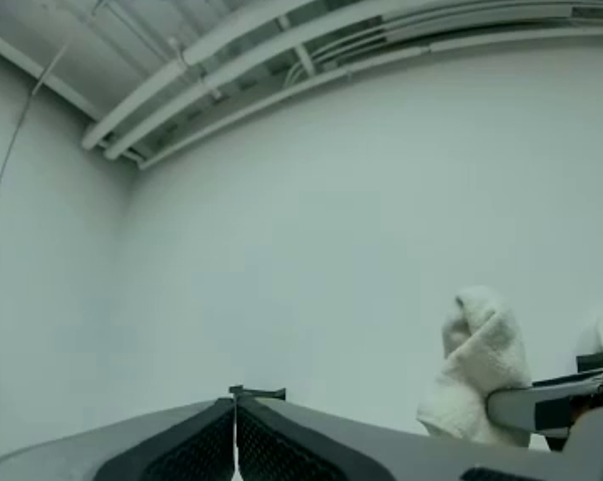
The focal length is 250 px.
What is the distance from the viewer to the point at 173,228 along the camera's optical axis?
1.297 meters

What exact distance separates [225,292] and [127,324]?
68.0cm

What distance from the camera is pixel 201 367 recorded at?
2.999 feet

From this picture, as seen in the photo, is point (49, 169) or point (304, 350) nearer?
point (304, 350)

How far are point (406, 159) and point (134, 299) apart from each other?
1.499 m

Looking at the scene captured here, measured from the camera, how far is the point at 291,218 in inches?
42.49

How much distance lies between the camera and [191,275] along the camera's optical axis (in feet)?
3.678

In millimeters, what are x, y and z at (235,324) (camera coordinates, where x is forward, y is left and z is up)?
(954, 253, -339)

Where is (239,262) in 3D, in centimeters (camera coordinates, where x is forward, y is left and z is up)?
(107.0, 26.5, -9.3)

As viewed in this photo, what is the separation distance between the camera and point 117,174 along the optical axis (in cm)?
153.4

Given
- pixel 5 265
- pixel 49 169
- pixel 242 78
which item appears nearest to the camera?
pixel 5 265

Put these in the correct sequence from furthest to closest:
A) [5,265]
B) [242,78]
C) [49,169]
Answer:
[242,78], [49,169], [5,265]

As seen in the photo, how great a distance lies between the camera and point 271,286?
38.59 inches

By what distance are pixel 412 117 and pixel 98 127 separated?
1.712 m

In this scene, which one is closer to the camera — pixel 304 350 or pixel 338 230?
pixel 304 350

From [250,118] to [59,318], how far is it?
1.594m

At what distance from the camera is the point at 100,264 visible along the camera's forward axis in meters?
1.248

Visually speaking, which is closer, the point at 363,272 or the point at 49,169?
the point at 363,272

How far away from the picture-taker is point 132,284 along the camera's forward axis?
1.234 m

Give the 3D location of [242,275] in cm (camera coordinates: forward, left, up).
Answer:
(103.8, 24.3, -14.8)

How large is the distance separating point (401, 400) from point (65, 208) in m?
1.886

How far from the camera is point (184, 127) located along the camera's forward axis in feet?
5.560

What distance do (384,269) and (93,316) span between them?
5.003 feet
